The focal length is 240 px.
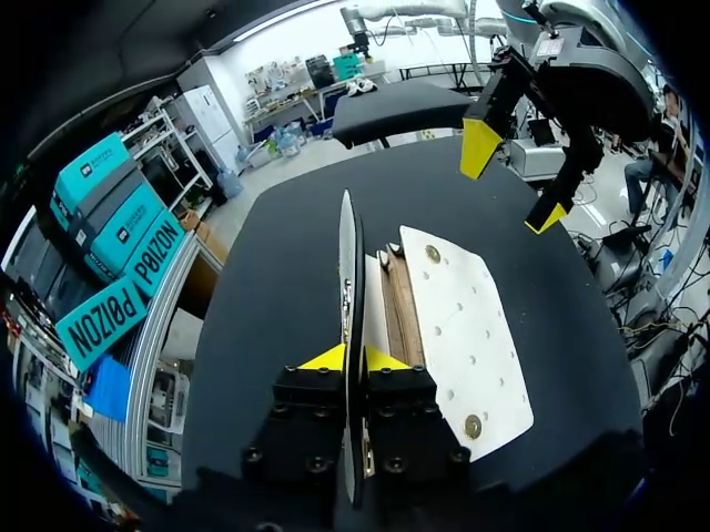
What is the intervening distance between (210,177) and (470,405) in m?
3.91

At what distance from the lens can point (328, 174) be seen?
24.63 inches

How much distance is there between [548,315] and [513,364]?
0.12m

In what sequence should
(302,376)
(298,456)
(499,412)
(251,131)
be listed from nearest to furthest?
(298,456) → (302,376) → (499,412) → (251,131)

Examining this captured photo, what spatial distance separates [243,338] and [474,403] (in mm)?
353

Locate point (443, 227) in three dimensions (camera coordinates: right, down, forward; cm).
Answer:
(14.6, -6.0, 36.6)

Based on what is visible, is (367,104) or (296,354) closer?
(296,354)

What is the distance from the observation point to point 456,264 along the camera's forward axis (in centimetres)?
20.8

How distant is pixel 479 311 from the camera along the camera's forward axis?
18.1 cm

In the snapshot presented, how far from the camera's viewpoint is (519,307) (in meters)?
0.24

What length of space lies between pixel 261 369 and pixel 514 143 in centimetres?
199.3

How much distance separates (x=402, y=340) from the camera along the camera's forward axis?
0.494ft

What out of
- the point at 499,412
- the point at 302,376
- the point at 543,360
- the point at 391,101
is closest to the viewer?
the point at 302,376

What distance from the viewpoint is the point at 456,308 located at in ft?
0.55

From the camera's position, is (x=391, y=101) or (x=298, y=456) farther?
(x=391, y=101)

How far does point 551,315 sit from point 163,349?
135.8cm

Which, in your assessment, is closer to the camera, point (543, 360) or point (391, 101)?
point (543, 360)

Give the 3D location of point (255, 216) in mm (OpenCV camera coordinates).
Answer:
(-278, -134, 612)

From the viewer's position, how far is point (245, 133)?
11.912 feet

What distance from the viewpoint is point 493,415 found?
0.12 m

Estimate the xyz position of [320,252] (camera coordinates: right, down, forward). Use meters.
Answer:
(-0.062, -0.022, 0.424)

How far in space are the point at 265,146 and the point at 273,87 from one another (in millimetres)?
1425

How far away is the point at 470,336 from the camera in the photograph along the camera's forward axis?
15.8 centimetres
